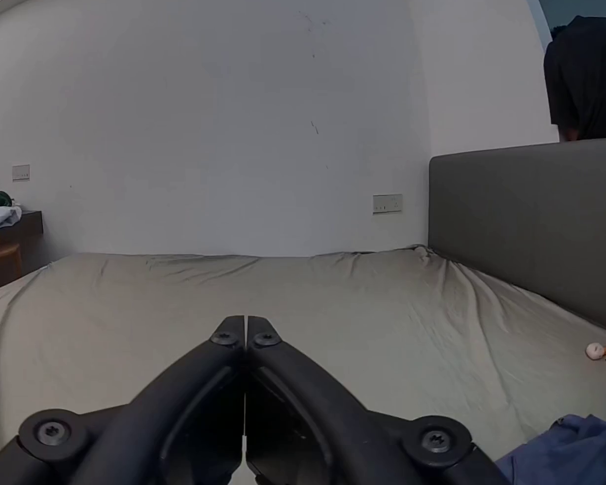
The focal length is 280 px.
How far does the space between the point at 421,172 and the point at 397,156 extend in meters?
0.179

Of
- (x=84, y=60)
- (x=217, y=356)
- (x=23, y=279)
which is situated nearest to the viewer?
(x=217, y=356)

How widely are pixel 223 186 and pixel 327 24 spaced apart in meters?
1.067

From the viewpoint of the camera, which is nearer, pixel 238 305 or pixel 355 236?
pixel 238 305

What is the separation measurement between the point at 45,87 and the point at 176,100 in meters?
0.933

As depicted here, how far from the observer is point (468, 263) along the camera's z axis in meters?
1.173

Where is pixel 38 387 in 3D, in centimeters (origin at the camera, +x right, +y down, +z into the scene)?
(-49.6, 33.1, 34.6)

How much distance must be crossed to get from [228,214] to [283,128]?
518 mm

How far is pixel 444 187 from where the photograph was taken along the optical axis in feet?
4.326

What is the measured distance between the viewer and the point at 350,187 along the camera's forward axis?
1.429m

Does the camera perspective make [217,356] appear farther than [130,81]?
No

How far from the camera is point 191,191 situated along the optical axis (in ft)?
4.269

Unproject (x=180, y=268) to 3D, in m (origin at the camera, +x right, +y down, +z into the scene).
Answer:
(-0.542, 0.131, 1.178)

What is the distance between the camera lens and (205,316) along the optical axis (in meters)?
0.791

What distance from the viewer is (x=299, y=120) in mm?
1313

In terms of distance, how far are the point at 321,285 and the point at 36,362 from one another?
3.060ft

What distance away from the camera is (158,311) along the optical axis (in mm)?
782

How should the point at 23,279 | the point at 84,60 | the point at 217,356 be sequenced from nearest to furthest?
the point at 217,356 → the point at 23,279 → the point at 84,60

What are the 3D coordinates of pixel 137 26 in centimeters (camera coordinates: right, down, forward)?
(-88.2, -118.2, 103.5)

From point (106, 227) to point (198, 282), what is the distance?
2.367 feet

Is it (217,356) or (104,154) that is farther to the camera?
(104,154)

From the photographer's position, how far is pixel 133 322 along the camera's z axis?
690 millimetres

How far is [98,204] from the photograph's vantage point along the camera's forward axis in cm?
122.9
